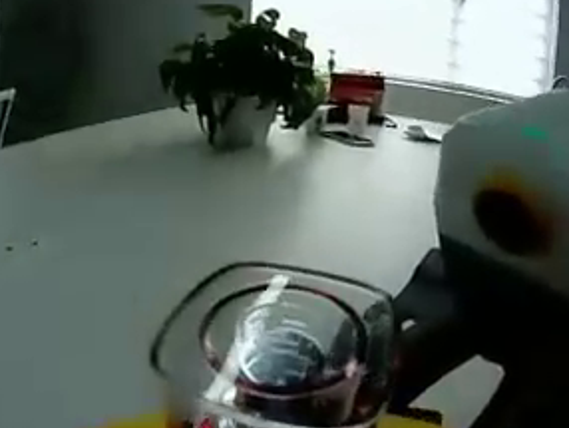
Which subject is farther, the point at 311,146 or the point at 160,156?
the point at 311,146

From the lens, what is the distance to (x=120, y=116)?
2700 mm

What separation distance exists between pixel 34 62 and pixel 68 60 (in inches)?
11.77

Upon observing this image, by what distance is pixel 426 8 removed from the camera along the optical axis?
2.047 metres

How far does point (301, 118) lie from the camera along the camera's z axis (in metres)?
0.993

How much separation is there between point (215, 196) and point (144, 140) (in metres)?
0.477

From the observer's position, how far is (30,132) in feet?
9.042

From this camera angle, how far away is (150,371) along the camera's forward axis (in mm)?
270

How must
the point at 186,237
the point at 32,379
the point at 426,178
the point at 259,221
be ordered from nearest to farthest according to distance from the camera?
1. the point at 32,379
2. the point at 186,237
3. the point at 259,221
4. the point at 426,178

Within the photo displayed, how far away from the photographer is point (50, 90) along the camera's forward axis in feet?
8.665

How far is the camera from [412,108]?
221.7cm

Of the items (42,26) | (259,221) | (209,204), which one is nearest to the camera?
(259,221)

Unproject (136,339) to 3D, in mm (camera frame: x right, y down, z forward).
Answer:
(-115, 97, 301)

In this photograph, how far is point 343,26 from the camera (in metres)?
2.241

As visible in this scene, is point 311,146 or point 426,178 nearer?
point 426,178

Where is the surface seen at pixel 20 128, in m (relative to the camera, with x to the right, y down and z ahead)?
(-2.034, -0.677, 2.738)

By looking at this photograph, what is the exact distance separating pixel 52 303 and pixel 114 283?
6.5cm

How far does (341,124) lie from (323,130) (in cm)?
11.7

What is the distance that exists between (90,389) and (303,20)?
7.949 feet

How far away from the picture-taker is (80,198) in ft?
1.937

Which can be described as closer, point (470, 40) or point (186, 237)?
point (186, 237)

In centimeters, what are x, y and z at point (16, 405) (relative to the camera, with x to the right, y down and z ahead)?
(-17.8, 12.6, 21.6)

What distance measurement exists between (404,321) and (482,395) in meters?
0.168
